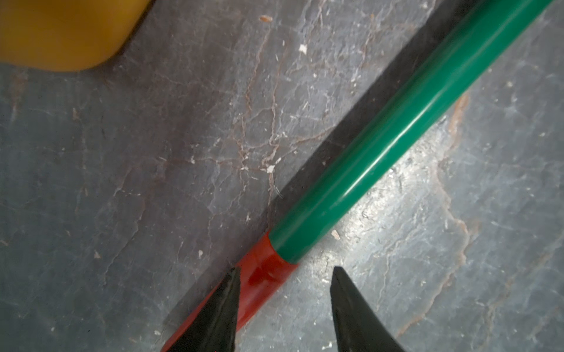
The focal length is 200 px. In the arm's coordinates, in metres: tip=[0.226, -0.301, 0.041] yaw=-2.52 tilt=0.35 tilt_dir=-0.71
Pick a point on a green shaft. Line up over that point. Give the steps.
Green shaft: pixel (490, 27)
Where the gripper would land: (285, 268)
Error right in the picture ≈ 0.090 m
Error up in the picture ≈ 0.110 m
Picture right, in the arm's axes = (cos(yaw), sin(yaw)) = (cos(-2.52), sin(-2.52)) = (-0.813, -0.582)
Picture up, in the arm's axes = (-sin(yaw), cos(yaw)) = (0.582, -0.813)
Move = error right × picture right + error up × picture up = 0.090 × (-0.813, -0.582) + 0.110 × (0.582, -0.813) = (-0.009, -0.142) m
Goal = tip + move = (0.226, -0.301) + (-0.009, -0.142) = (0.217, -0.443) m
Distance to move = √((-0.009)² + (-0.142)²) = 0.142 m
Lined up before the move (within 0.02 m)? 0.142 ≥ 0.02, so no
